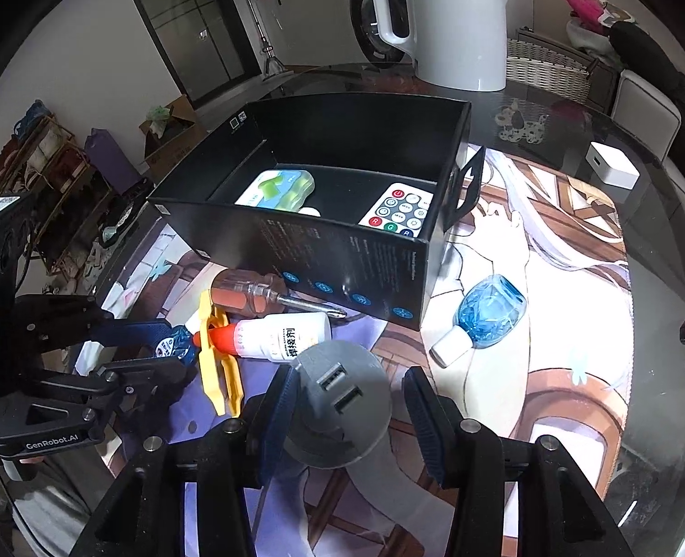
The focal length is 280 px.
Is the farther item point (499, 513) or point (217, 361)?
point (217, 361)

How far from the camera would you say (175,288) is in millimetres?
199

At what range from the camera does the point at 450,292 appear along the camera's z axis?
0.149 m

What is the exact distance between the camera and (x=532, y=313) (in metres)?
0.131

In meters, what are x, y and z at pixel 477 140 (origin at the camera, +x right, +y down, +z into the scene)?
(0.128, -0.137, 0.225)

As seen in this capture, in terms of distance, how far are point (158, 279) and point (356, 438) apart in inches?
8.44

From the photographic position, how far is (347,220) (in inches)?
7.43

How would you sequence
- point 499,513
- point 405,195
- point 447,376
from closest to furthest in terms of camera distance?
point 499,513, point 447,376, point 405,195

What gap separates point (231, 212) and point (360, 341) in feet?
0.302

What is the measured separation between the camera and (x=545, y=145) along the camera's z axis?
212 millimetres

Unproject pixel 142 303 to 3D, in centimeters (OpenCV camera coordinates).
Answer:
(-17.9, 1.7, 20.2)

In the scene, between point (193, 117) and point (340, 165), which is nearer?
point (340, 165)

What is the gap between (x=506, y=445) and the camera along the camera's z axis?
63mm

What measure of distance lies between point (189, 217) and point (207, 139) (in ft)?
0.258

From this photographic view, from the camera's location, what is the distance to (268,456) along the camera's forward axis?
0.225 ft

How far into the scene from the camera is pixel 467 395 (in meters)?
0.119

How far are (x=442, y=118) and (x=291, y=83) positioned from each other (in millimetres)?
446

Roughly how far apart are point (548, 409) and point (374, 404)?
0.095m

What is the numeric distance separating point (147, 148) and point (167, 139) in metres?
0.113

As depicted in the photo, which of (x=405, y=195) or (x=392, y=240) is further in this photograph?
(x=405, y=195)

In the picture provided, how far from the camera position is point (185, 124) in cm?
111.4

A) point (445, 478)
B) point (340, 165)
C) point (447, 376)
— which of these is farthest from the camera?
point (340, 165)

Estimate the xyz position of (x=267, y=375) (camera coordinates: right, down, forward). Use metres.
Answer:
(-0.042, 0.054, 0.146)
